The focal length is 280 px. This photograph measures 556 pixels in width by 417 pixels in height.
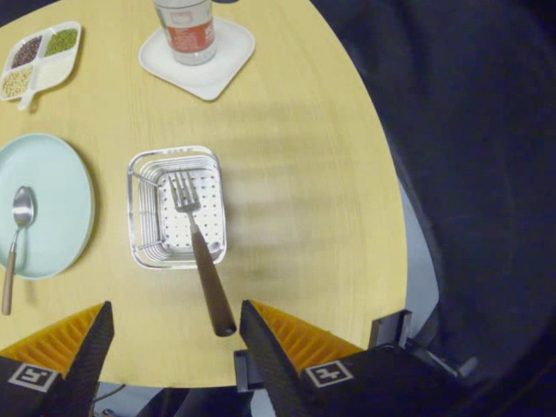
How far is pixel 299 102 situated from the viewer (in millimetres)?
307

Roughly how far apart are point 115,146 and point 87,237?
0.127 metres

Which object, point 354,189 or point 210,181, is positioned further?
point 354,189

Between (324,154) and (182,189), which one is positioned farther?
(324,154)

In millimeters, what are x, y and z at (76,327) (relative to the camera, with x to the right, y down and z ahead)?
(-83, 66, 88)

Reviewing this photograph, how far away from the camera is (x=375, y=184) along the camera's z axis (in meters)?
0.313

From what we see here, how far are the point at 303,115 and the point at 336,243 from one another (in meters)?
0.168

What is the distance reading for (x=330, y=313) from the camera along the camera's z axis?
0.298 m

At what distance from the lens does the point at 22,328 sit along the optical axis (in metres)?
0.225

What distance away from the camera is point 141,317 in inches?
10.40

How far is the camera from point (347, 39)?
73.9 cm

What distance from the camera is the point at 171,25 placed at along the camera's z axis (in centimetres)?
19.6

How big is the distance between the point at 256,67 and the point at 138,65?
15.8 centimetres

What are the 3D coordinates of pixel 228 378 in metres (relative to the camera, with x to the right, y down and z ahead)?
(-0.037, 0.242, 0.277)

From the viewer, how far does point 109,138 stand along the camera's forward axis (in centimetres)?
27.0

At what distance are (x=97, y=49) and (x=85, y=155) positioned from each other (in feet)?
0.661

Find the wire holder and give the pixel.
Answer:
(149,217)
